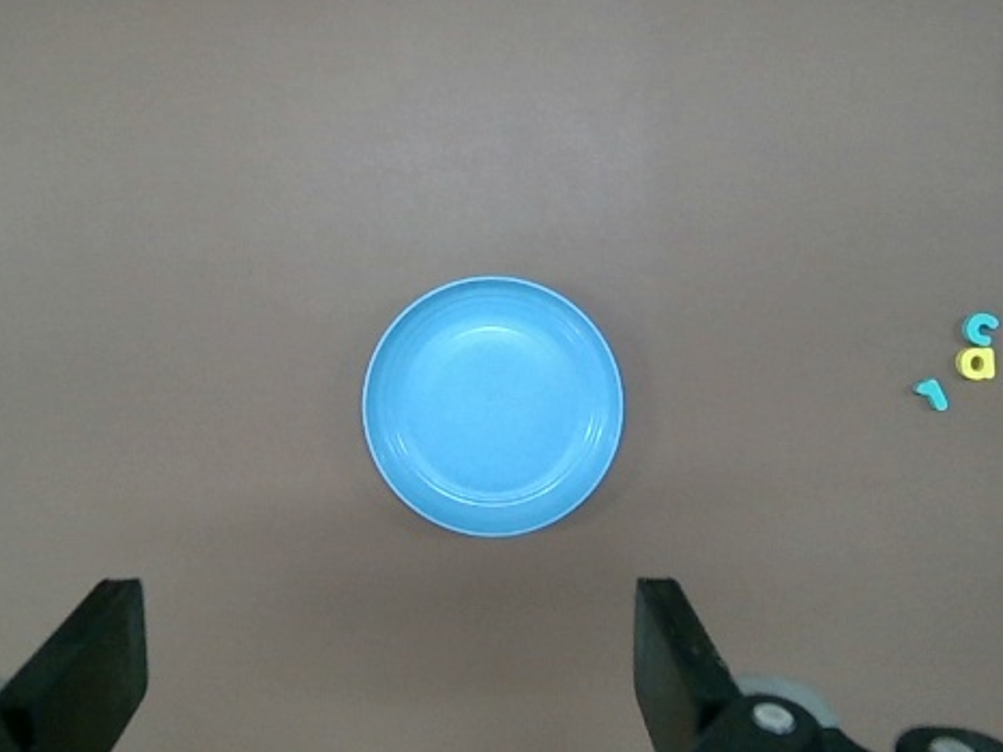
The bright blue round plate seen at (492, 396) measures 0.196 meters across.
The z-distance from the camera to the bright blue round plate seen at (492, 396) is 0.646 meters.
